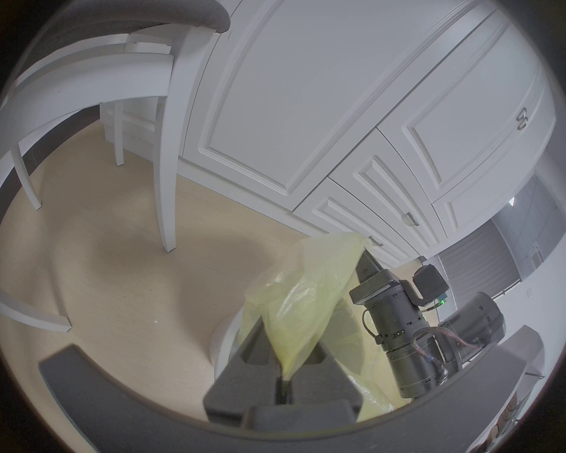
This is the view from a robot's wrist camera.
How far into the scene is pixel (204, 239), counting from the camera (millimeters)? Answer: 402 mm
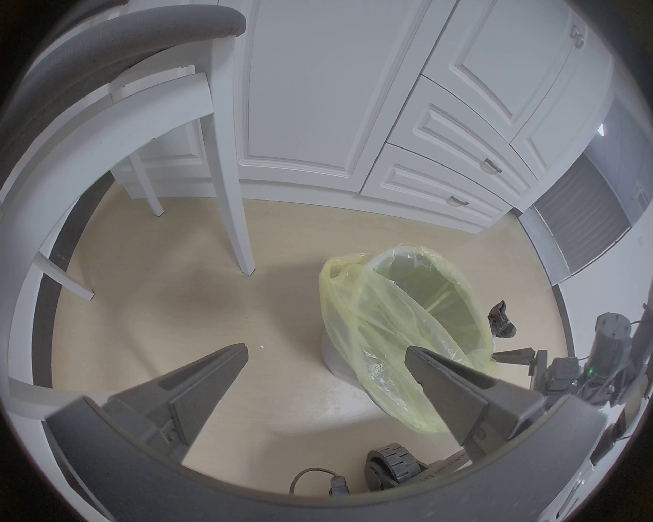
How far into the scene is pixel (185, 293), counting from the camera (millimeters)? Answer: 340 mm
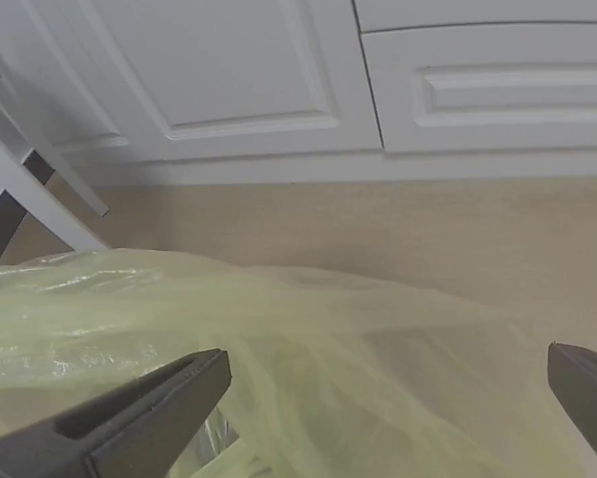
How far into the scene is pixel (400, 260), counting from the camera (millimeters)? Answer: 459 mm
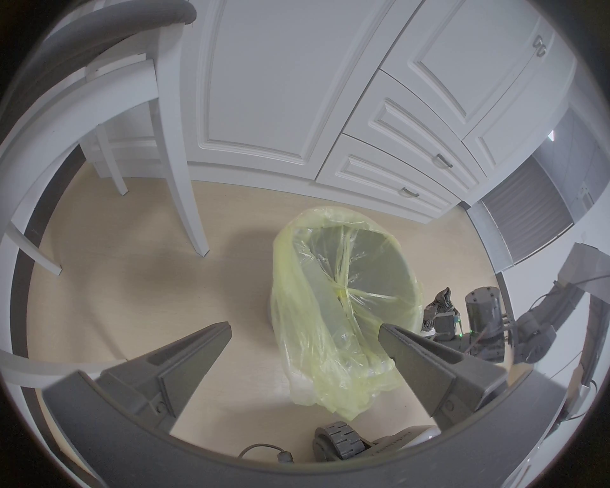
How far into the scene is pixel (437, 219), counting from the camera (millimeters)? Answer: 1021 mm
